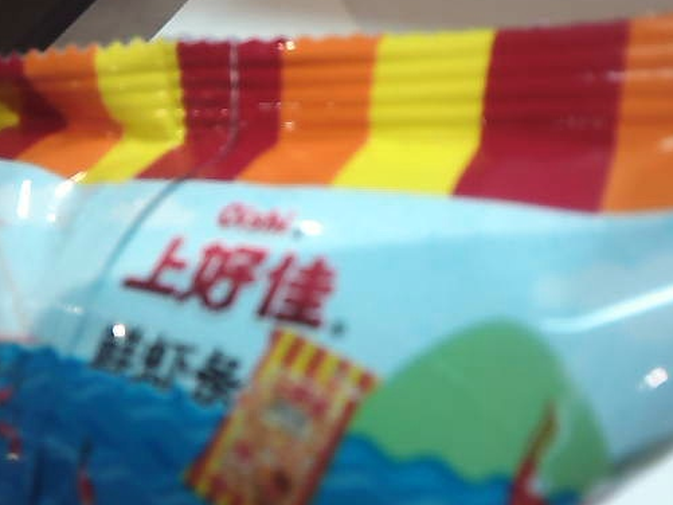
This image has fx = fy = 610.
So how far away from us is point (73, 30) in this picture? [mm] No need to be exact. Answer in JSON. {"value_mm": 2451}
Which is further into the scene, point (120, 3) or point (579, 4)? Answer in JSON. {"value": "point (120, 3)"}
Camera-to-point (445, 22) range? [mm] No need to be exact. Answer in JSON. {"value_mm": 454}
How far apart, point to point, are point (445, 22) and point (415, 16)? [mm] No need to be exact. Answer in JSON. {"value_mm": 28}
